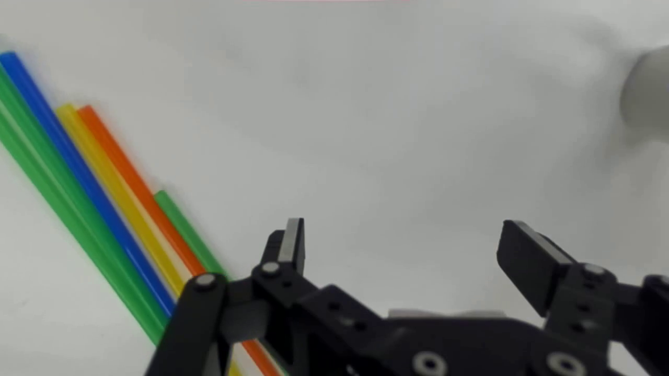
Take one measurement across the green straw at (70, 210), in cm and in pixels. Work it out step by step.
Physical size ≈ 1.9 cm
Endpoints: (60, 218), (87, 199)
Size in pixels = sqrt((87 - 60)^2 + (218 - 199)^2) = 33 px
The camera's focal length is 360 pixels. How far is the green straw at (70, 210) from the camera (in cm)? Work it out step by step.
Distance = focal length * physical size / size in pixels = 360 * 1.9 / 33 = 20.7 cm
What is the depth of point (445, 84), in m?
0.222
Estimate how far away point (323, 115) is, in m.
0.214
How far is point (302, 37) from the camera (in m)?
0.198
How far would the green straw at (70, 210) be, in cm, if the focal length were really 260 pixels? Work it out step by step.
Distance = focal length * physical size / size in pixels = 260 * 1.9 / 33 = 15.0 cm
